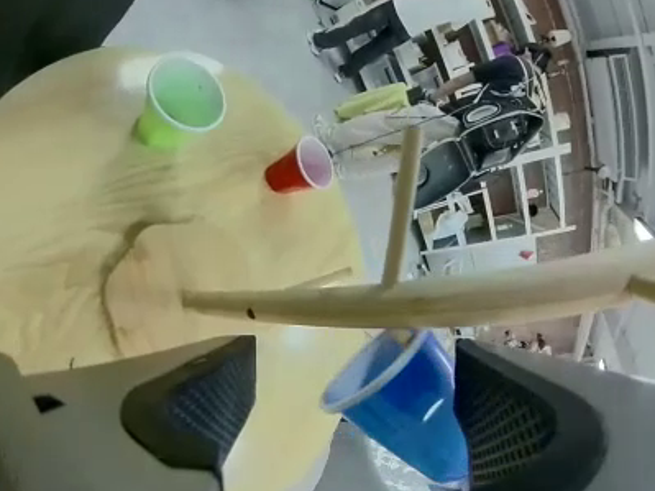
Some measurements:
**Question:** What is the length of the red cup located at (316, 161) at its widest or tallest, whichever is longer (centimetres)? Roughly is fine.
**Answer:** roughly 9 centimetres

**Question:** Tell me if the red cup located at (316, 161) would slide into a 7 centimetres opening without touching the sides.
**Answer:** yes

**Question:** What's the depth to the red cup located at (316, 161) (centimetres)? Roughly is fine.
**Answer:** roughly 36 centimetres

